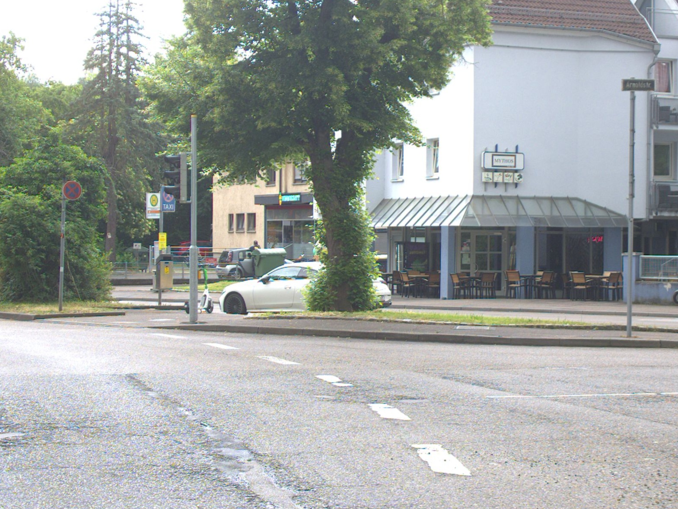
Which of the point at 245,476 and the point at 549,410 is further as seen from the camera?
the point at 549,410

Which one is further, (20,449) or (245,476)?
(20,449)

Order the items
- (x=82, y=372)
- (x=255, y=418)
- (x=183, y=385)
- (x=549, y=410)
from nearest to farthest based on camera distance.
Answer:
(x=255, y=418) → (x=549, y=410) → (x=183, y=385) → (x=82, y=372)

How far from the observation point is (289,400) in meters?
14.5

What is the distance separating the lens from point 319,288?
30.6 metres

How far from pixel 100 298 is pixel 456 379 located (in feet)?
68.6

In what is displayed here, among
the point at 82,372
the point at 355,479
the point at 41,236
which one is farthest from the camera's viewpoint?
the point at 41,236

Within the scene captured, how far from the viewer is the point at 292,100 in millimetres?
28880

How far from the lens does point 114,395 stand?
14850mm

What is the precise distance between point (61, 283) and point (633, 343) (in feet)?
55.6

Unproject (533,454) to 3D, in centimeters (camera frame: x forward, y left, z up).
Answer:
(1099, -144, -147)

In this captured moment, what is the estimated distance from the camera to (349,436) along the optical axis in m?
11.8

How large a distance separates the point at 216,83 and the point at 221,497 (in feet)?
71.8

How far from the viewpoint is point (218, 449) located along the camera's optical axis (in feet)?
35.7

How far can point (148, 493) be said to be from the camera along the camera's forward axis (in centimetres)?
907

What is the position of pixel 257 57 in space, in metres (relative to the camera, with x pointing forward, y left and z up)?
(32.29, 1.77, 4.27)

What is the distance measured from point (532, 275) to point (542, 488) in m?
37.1

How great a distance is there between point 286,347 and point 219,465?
12427 mm

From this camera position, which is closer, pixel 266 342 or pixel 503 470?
pixel 503 470

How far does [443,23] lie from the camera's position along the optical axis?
1180 inches

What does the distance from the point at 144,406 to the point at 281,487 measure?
4573 millimetres

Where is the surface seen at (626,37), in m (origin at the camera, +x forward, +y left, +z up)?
(48.94, -9.50, 7.13)

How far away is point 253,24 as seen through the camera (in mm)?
29450
